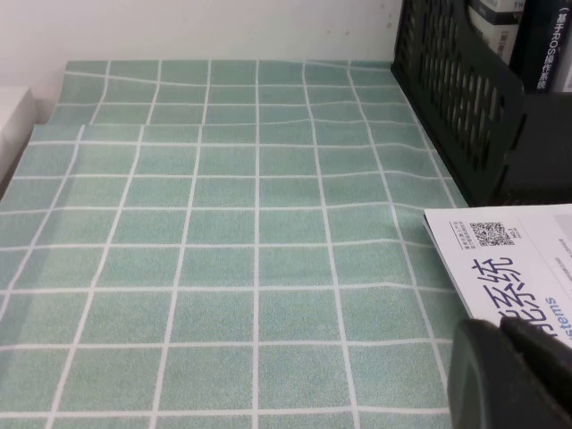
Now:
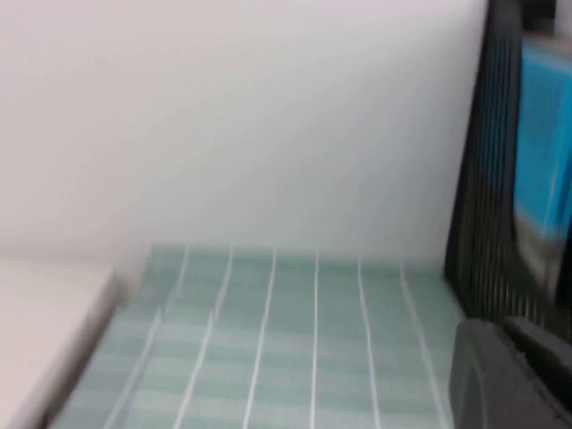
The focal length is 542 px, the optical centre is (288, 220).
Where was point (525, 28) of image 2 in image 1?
out of view
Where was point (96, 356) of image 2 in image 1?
[16, 175]
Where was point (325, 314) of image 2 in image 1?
[268, 119]
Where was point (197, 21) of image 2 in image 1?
out of view
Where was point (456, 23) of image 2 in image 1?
out of view
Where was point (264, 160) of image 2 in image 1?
out of view
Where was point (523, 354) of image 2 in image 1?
on the gripper
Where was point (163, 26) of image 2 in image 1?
out of view
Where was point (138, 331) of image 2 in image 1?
[61, 147]
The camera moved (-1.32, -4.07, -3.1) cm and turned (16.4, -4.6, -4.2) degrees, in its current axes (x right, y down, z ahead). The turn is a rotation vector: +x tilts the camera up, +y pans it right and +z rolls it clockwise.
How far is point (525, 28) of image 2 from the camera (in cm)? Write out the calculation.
In image 1: out of view, so can't triangulate
Depth ~ 51.2 cm
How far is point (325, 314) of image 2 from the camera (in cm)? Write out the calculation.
In image 1: (268, 119)
Lens distortion: small
Corrected for the turn = (268, 119) rotated by (-16.4, 4.6, 4.2) degrees = (313, 276)
Disparity in y = 276 - 314 = -38 px
Pixels from centre = 276 - 220 = 56 px
Depth = (focal length * move down - pixels from centre * move ahead) / disparity = (542 * (-4.07) - 56 * (-3.1)) / (-38) = (-2205.94 - (-173.6)) / (-38) = -2032.34 / (-38) = 53.5 cm
